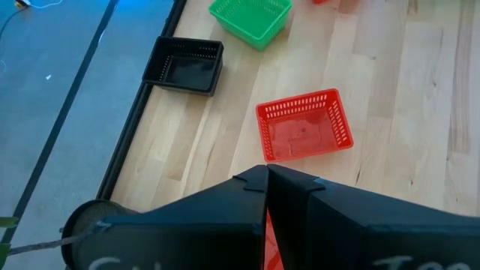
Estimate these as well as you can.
Determine whether the black basket at (184, 67) is wider than 0.29m. Reply YES or NO. NO.
Tell me how far into the scene the black basket at (184, 67) sits, measured from the camera. Reply in plain English. The distance between the camera and the black basket at (184, 67) comes out to 0.569m.
